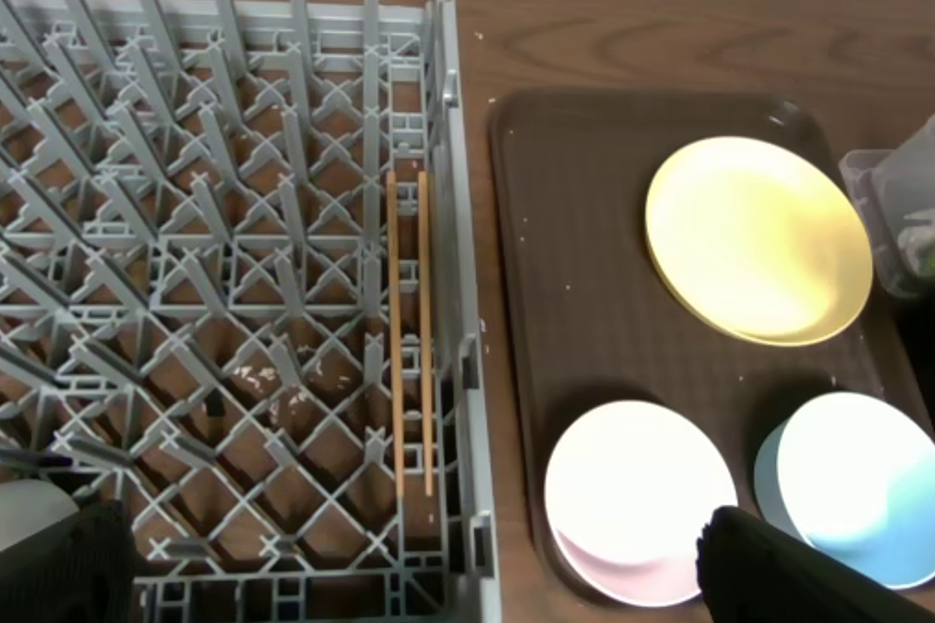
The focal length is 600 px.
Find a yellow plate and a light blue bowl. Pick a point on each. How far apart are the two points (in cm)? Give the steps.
Yellow plate: at (753, 223), depth ~ 49.0 cm
Light blue bowl: at (854, 487), depth ~ 41.7 cm
Gap across the image ~ 20.0 cm
Depth gap = 49.0 - 41.7 = 7.3 cm
Total distance = sqrt(gap across the image**2 + depth gap**2) = sqrt(20.0**2 + 7.3**2) = 21.3 cm
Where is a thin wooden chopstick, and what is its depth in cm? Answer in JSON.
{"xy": [425, 196], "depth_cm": 45.5}
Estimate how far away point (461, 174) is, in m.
0.377
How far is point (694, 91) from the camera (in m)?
0.526
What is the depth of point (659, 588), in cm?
35.6
